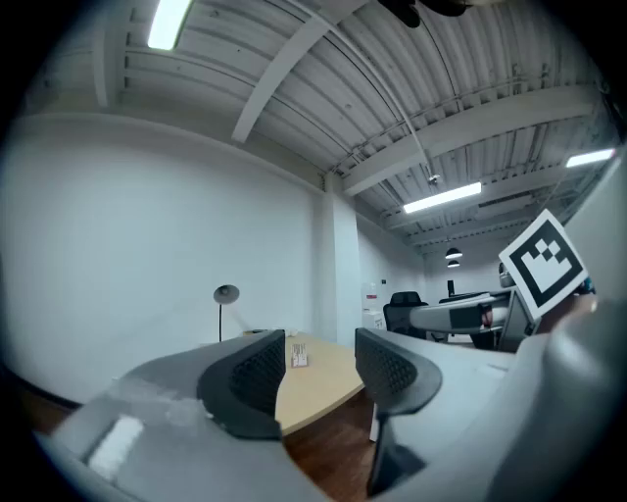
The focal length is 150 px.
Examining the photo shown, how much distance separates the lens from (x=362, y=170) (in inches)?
71.65

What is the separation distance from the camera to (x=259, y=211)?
145.4cm

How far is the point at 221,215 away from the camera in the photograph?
1.186 m

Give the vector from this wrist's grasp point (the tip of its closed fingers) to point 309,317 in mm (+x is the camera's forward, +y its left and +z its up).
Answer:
(1463, 98, -648)

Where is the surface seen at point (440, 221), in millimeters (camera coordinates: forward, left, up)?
(3254, -3294, 887)

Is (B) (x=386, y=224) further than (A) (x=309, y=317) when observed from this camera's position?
Yes

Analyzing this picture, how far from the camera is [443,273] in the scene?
13.122ft

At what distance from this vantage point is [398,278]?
351.6 centimetres

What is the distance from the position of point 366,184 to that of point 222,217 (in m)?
1.816

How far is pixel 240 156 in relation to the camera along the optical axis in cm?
138.1

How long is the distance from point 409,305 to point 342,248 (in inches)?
40.03

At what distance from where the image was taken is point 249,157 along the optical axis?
4.634 ft

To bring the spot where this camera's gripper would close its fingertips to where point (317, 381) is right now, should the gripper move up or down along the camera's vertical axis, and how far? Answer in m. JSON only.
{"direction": "down", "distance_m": 0.535}

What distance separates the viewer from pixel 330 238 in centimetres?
178.6

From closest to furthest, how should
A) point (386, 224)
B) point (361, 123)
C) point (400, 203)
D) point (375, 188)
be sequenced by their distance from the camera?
point (361, 123) < point (375, 188) < point (400, 203) < point (386, 224)

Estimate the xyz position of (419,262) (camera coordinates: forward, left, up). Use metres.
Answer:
(4.852, -3.793, -0.300)

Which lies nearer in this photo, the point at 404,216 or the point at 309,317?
the point at 309,317

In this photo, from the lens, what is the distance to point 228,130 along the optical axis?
1.221 metres

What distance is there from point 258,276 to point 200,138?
154.4 centimetres

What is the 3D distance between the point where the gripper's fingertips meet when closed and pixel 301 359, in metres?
0.826

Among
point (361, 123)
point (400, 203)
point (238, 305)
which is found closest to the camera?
point (238, 305)

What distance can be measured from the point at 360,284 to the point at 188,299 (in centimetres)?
187.0

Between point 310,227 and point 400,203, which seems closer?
point 310,227

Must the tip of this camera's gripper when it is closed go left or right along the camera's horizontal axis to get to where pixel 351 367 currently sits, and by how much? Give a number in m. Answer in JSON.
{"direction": "right", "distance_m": 0.174}

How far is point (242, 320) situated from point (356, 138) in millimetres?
2358

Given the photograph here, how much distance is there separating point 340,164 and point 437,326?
2.329 m

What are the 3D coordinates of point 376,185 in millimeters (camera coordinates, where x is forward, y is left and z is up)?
(2426, -1069, 1232)
